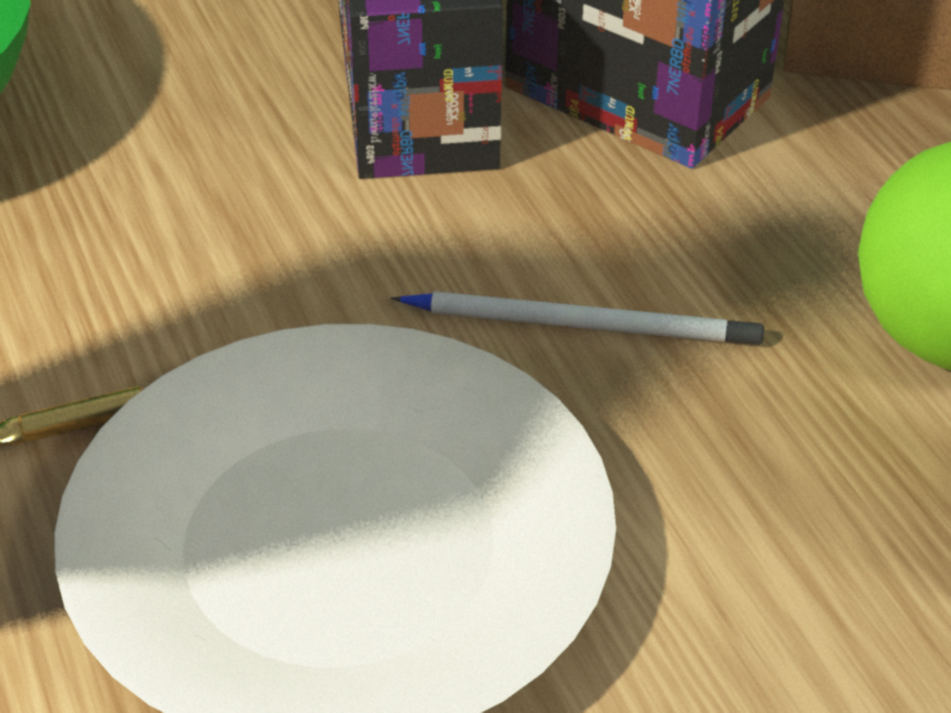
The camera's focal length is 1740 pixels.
Checking: how far is the pen @ 587,317 from my camera right now in millimeters? Reply in plain English. The camera is 632 millimeters from the pen @ 587,317.
What depth does the camera see the plate @ 335,528 at in millimeters? Reply in plain English. Depth: 563 millimeters.
Tell me the distance from the viewpoint to the box @ 423,84. Report lengths in millimeters. Reply in plain English. The box @ 423,84 sits about 672 millimeters away.
Which is closer to where the photo was taken from, point 383,0 or point 635,577? Reply in plain English. I'd say point 635,577.
What's the camera depth reading for point 481,385 in millimeters? Reply in plain English. Depth: 596 millimeters.
Estimate the real-world distance between the plate @ 335,528 and the box @ 423,84. Report lengths in millimeters. Reply in plain English. Close to 196 millimeters.
depth of point 334,3
Report lengths in millimeters. Reply in plain English. Maybe 795 millimeters.
